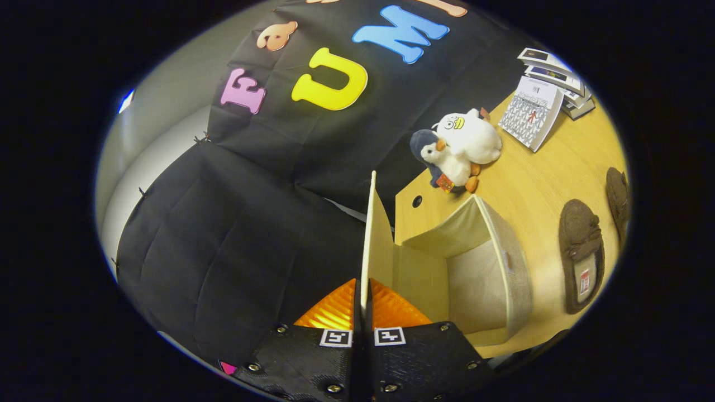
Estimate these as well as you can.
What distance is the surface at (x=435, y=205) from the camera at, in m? 0.613 m
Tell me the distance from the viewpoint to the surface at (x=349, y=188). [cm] 102.9 cm
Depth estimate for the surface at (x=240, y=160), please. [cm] 88.5 cm
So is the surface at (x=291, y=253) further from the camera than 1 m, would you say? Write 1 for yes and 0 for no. 0
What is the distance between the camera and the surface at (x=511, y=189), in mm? 343 mm
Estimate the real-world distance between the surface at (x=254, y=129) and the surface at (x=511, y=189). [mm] 1148 mm
